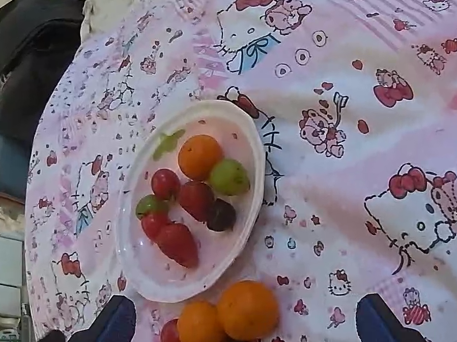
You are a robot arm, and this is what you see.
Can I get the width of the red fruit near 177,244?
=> about 1.5 inches
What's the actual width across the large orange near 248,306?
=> about 1.6 inches
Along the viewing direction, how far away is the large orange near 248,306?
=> about 7.8 inches
